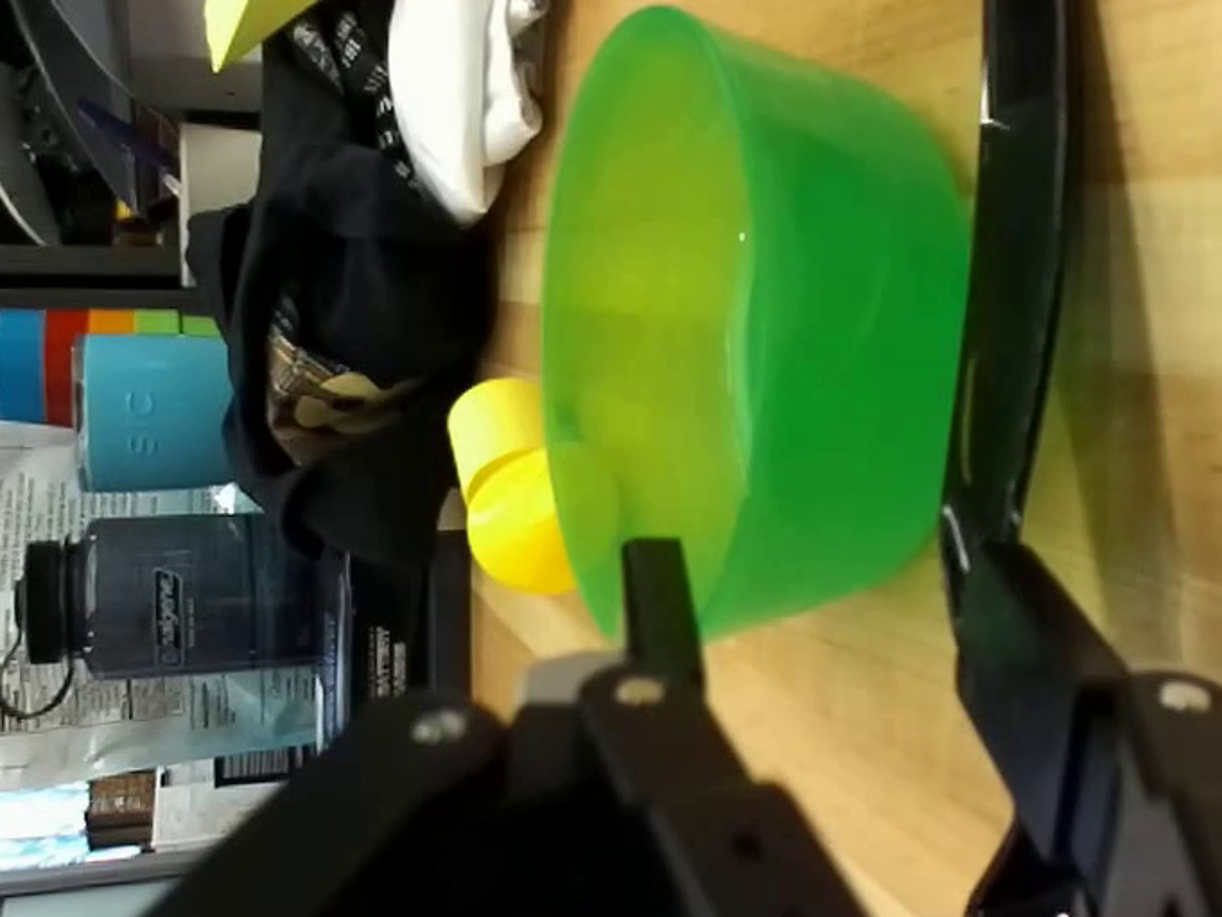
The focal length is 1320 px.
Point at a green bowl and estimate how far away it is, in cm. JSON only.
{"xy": [855, 309], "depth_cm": 19.9}
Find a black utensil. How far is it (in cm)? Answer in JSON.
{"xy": [1018, 201], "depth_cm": 20.0}
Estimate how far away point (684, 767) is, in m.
0.11
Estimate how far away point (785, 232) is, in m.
0.19
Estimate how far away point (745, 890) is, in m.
0.09
